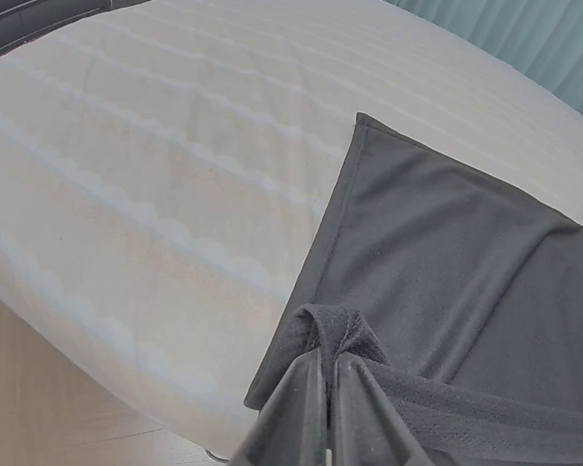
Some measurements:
Operator: the depth at the surface at (376,278)? (in m) Reply in plain English.
Robot: The camera is 0.203 m from the surface at (376,278).
Operator: the depth at the surface at (536,272)? (in m) Reply in plain English.
Robot: The camera is 0.232 m from the surface at (536,272).
Operator: the depth at the surface at (349,108)? (in m) Reply in plain English.
Robot: The camera is 0.336 m from the surface at (349,108).
Operator: the depth at the surface at (562,331)? (in m) Reply in plain English.
Robot: The camera is 0.198 m from the surface at (562,331).
Operator: the depth at the surface at (325,172)? (in m) Reply in plain English.
Robot: The camera is 0.261 m from the surface at (325,172).
